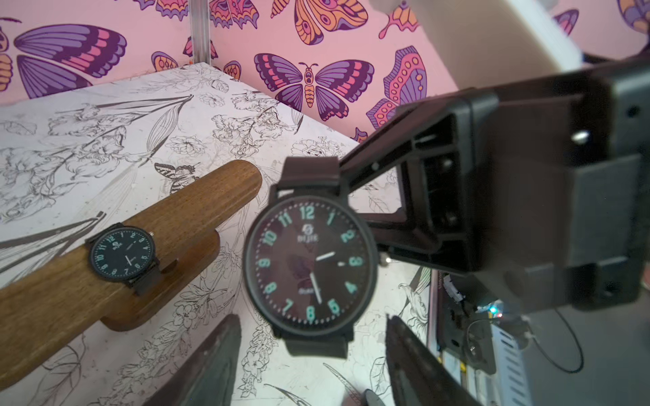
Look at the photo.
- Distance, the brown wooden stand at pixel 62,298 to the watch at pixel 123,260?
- around 37 millimeters
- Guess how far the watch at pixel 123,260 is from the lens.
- around 175 millimeters
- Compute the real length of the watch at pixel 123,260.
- around 56 millimeters
